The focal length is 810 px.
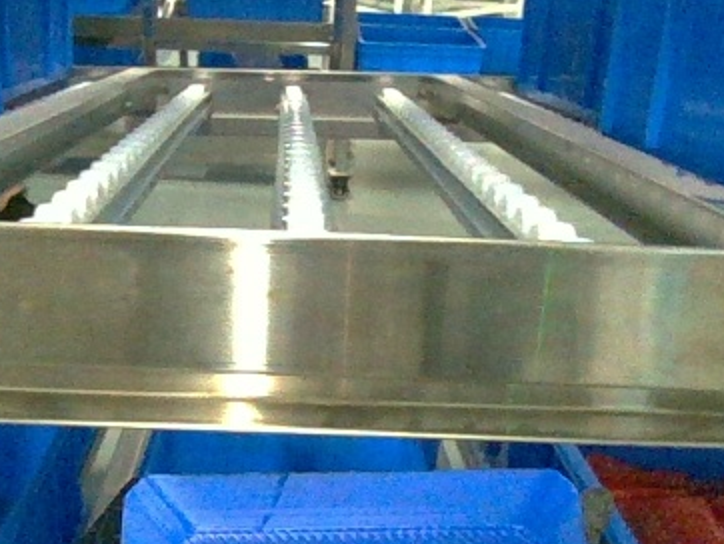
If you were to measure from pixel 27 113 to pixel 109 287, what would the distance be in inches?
16.53

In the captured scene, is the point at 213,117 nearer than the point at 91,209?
No

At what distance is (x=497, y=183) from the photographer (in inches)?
25.02

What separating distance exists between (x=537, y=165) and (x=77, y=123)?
17.45 inches

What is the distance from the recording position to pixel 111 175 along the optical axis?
0.598 m

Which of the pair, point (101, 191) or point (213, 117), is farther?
point (213, 117)

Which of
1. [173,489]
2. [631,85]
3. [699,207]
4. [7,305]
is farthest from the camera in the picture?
[631,85]

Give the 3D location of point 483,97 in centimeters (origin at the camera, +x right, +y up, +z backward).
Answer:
(14.6, 21.5, -104.1)

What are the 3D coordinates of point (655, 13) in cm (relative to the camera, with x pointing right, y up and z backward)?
(23.8, 21.1, -71.1)

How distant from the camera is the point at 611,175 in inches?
24.31

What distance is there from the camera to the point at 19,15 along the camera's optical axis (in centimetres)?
94.6

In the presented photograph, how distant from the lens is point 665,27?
2.229 ft

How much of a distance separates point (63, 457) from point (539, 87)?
807mm

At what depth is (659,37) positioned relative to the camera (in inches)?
27.54

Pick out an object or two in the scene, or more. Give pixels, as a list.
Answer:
- shelf lip (261, 331)

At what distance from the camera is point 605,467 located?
104.2 cm

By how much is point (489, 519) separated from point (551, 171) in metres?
0.703

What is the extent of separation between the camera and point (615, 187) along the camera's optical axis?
60.8 centimetres
